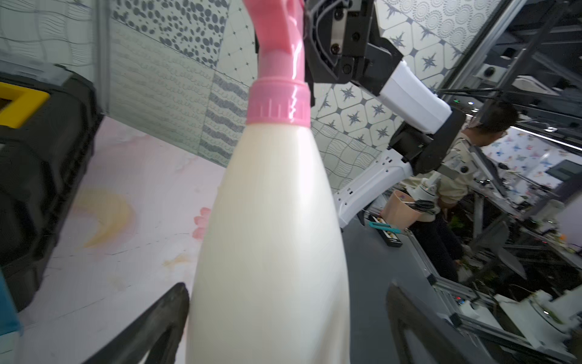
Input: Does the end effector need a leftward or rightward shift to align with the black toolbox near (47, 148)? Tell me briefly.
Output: Left, as far as I can tell.
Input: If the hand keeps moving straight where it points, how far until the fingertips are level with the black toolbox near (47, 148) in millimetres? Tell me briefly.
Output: Around 200 mm to go.
